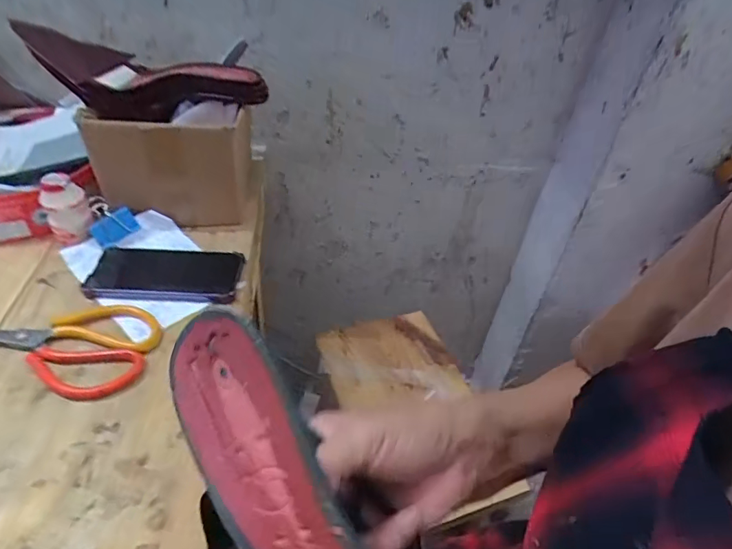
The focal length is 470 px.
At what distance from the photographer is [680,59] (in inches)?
24.26

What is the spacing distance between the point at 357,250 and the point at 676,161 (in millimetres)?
571

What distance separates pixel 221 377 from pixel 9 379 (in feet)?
1.29

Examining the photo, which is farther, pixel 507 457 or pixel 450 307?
pixel 450 307

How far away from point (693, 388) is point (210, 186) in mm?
554

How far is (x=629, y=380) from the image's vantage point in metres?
0.23

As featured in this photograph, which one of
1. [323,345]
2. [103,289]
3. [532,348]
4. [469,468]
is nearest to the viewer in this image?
[469,468]

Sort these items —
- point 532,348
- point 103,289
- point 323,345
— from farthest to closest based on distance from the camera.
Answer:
point 532,348 → point 323,345 → point 103,289

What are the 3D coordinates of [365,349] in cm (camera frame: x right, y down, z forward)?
(-0.1, 11.9, 75.6)

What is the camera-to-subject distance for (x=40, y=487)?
1.214ft

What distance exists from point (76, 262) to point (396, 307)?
0.67m

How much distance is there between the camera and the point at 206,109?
62.3cm

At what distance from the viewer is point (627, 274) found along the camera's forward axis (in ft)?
2.87

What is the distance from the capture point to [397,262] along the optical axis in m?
1.00

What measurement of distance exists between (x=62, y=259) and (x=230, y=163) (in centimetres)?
22.6

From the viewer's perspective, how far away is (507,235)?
1017 mm

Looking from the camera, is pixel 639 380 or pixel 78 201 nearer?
pixel 639 380

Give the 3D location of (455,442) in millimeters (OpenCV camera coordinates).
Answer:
(48, 89, 251)

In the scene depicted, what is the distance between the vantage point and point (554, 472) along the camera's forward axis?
0.26 metres

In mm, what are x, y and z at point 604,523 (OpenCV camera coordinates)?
(106, 111, 210)

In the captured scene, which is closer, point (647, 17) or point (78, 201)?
point (78, 201)

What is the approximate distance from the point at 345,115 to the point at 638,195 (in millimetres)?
506

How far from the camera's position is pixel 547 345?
3.293 ft
